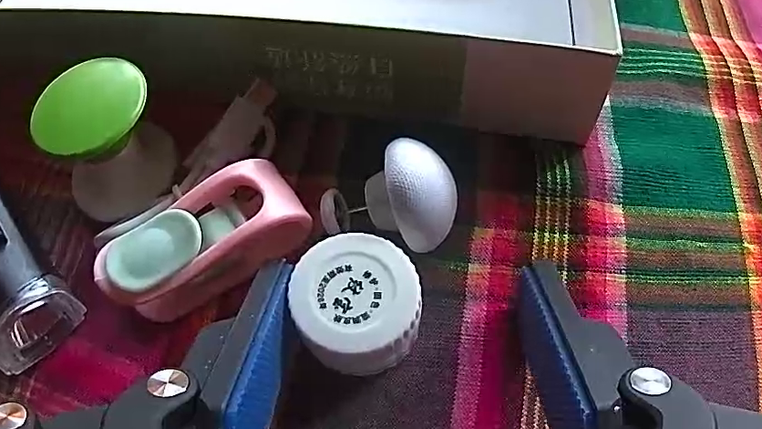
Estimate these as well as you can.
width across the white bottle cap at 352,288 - 3 cm.
